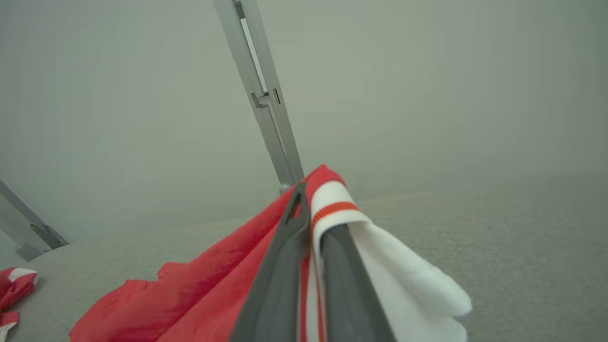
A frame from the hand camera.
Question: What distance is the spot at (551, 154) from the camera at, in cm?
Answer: roughly 54.2cm

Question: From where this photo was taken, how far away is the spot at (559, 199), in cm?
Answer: roughly 28.6cm

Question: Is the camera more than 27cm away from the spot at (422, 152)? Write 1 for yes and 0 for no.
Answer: 1

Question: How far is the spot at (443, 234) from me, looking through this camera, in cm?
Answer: roughly 27.9cm

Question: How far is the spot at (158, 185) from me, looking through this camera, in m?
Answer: roughly 0.705m

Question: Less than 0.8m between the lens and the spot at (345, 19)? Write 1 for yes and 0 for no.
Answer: 1

